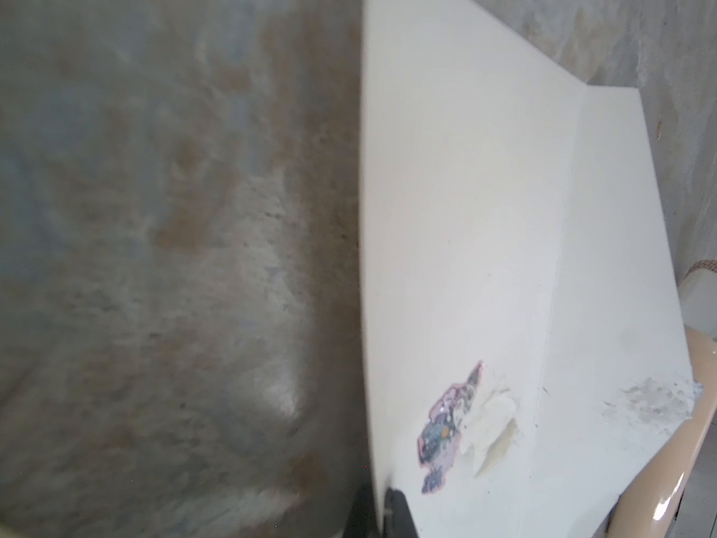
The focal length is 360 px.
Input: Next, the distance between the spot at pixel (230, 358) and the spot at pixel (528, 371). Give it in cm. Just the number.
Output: 11.1
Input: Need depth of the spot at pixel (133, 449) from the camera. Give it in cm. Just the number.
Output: 6.0
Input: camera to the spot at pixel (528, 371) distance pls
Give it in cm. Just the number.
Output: 13.2
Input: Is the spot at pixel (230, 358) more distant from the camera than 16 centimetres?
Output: nope
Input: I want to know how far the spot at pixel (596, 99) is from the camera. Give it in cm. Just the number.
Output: 13.4
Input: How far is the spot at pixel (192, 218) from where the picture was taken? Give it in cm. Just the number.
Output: 6.0
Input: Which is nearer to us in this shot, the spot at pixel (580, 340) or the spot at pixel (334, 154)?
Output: spot at pixel (334, 154)
